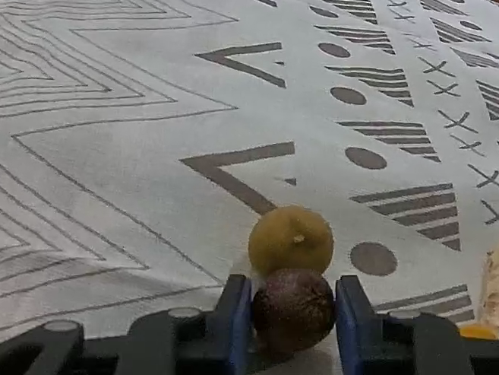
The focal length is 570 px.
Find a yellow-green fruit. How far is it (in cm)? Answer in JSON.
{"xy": [292, 241], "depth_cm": 17.3}
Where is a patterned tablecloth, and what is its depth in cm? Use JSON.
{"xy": [14, 134], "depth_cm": 19.1}
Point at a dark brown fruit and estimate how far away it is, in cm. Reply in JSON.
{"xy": [292, 313], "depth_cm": 13.8}
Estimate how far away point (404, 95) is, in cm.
29.7
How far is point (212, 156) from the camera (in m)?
0.21
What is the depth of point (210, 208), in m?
0.19
